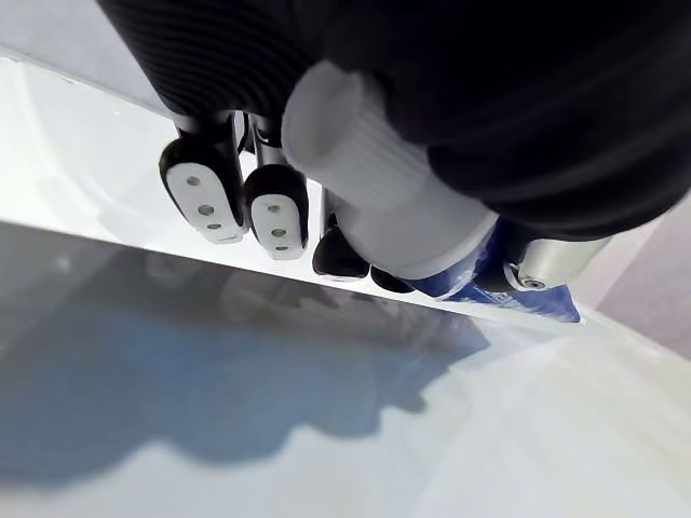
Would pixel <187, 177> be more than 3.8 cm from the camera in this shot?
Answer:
Yes
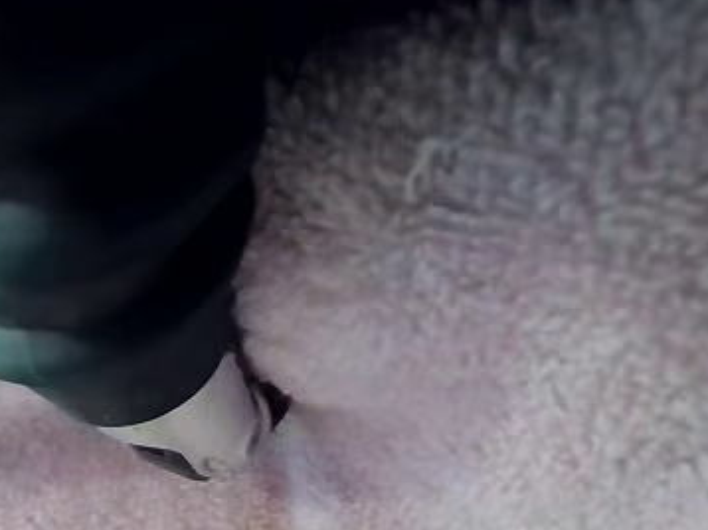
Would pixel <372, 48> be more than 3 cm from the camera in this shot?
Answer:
Yes
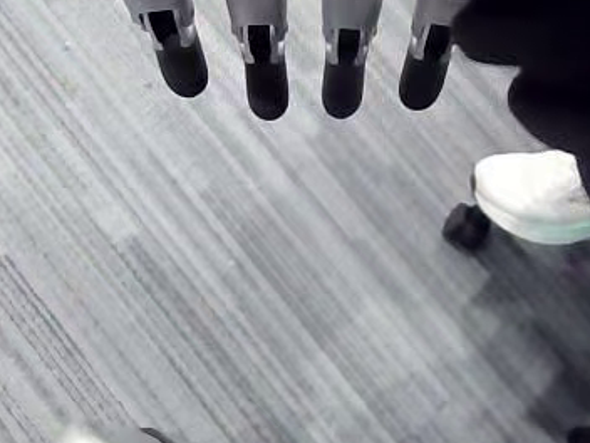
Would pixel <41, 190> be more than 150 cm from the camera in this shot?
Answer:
No
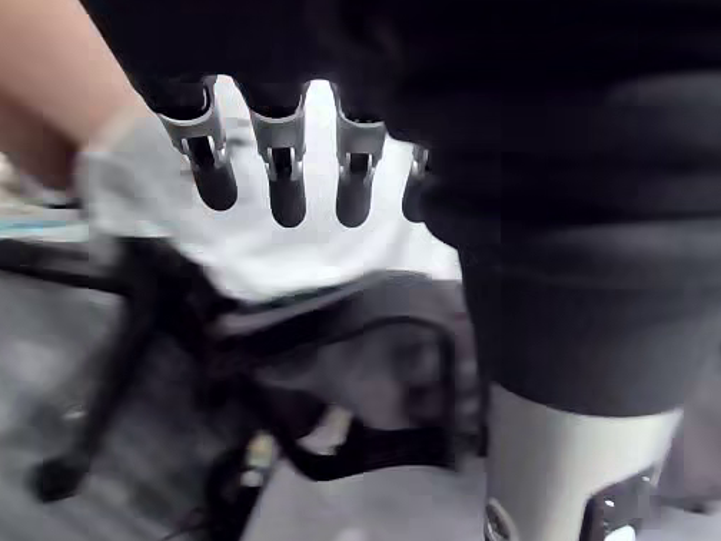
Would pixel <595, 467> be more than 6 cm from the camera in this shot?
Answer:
Yes
